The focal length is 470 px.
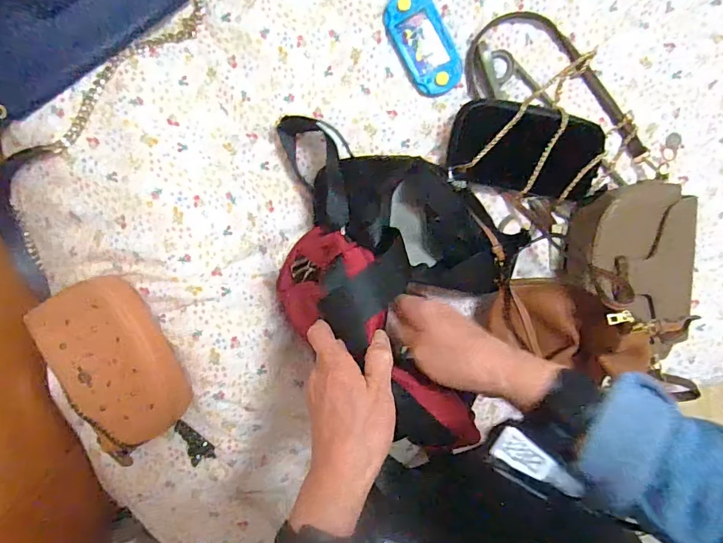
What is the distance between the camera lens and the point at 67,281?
0.578m

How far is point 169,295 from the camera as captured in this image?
560mm

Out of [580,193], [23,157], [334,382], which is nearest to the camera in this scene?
[334,382]

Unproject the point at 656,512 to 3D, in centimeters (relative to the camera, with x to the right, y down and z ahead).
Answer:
(19.1, 15.6, 30.2)

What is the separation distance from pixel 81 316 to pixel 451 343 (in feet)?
1.404

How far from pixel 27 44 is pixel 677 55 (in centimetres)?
77.1

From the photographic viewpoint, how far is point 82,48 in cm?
52.4

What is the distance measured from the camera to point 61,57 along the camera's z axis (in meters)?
0.516

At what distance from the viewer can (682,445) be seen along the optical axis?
305mm

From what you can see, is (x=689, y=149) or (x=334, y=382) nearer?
(x=334, y=382)

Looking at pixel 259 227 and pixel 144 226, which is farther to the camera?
pixel 259 227

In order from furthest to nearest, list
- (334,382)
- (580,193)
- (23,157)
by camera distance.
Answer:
1. (580,193)
2. (23,157)
3. (334,382)

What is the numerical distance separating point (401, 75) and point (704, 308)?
0.535 meters

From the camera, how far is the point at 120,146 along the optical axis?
531 millimetres

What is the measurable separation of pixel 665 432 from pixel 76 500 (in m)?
0.658

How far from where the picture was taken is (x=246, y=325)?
1.892 feet

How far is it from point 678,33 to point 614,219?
26.3 centimetres

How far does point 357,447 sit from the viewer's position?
0.350 metres

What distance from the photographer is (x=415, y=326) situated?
398 mm

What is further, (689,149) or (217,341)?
(689,149)

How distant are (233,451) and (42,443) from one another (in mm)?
225

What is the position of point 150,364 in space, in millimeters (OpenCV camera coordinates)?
(-249, 110, 553)

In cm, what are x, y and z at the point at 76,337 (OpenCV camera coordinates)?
(-33.3, 7.8, 54.8)
